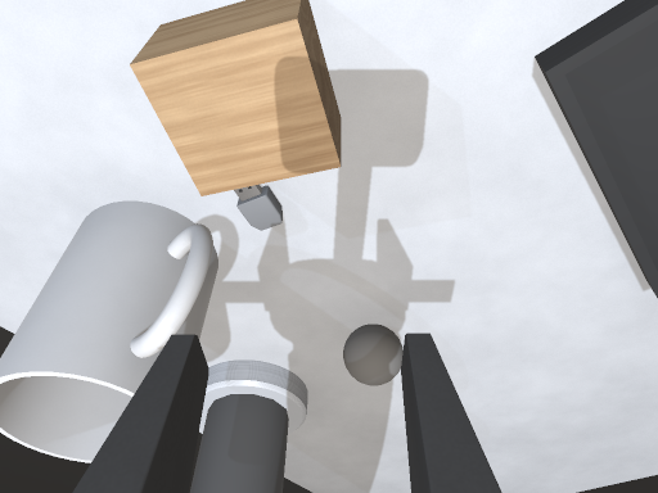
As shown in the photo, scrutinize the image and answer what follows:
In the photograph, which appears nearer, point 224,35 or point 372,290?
point 224,35

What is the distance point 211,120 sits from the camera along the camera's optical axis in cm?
19.1

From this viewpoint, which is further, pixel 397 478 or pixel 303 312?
pixel 397 478

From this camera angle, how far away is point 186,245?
251 millimetres

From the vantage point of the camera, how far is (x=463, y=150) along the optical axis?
0.802 feet

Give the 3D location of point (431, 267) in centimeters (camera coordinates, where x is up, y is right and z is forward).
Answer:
(-1.3, 6.2, 30.0)

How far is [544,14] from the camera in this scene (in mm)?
201

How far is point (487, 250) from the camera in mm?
289

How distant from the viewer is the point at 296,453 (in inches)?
18.66

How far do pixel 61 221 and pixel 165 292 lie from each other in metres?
0.092

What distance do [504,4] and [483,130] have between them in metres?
0.056

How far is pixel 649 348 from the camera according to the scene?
0.350m

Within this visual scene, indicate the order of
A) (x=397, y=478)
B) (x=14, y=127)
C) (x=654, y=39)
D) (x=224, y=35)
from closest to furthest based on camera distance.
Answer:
1. (x=224, y=35)
2. (x=654, y=39)
3. (x=14, y=127)
4. (x=397, y=478)

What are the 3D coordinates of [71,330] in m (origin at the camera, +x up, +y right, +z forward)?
(-0.035, -0.107, 0.206)

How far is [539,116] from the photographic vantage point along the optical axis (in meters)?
0.231

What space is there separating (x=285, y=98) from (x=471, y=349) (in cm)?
24.4

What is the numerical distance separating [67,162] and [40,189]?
0.027m
